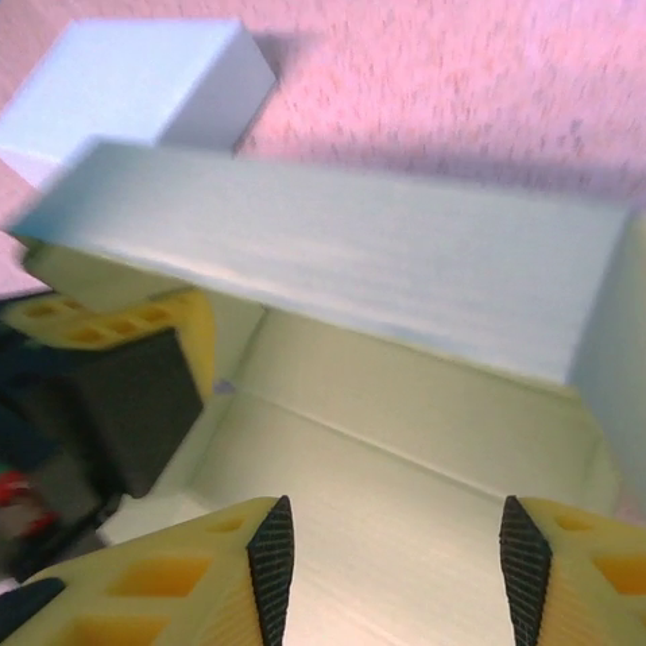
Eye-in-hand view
Q: you need to point at the paper box located at (188, 82) - up or down in your camera picture?
A: Up
Q: How far in front of the tool tip does the paper box located at (188, 82) sit along the tool axis, ignoring sideways offset? Answer in cm.
A: 21.7 cm
Q: Is the paper box located at (188, 82) leftwards compared to the claw? Reply YES or NO.
A: YES
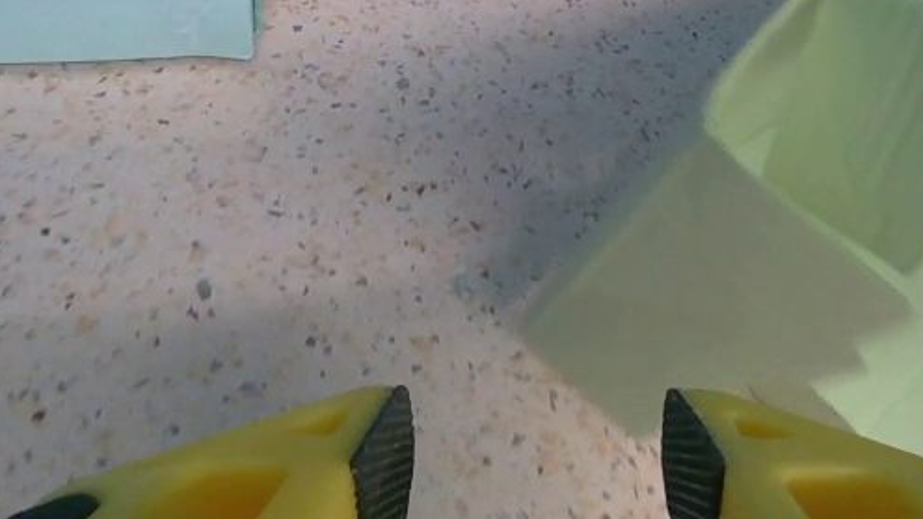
Q: How far in front of the tool tip does the paper box located at (840, 291) sit along the tool axis, ignoring sideways offset? Answer in cm.
A: 2.4 cm
Q: Is the paper box located at (840, 291) leftwards compared to the claw? Reply YES or NO.
A: NO
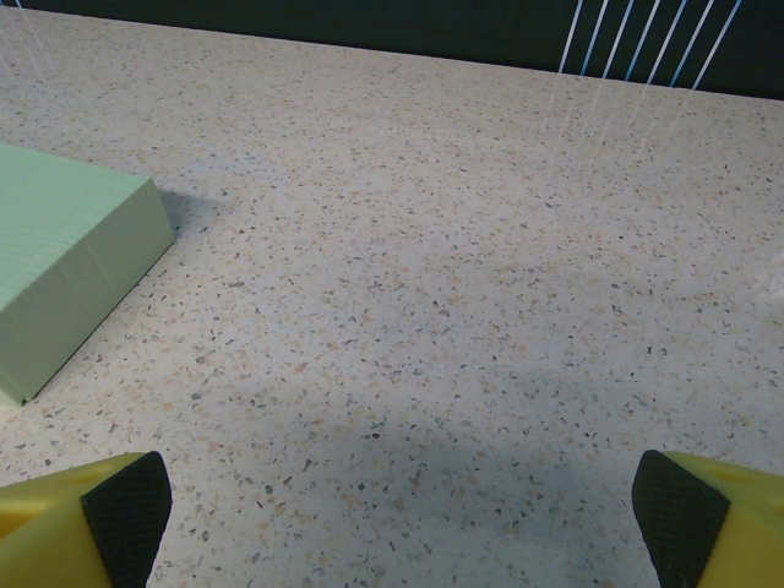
Q: How far in front of the tool tip does the green box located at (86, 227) sit along the tool axis, ignoring sideways offset? Answer in cm.
A: 12.5 cm
Q: Is the green box leftwards compared to the claw? Reply YES or NO.
A: YES
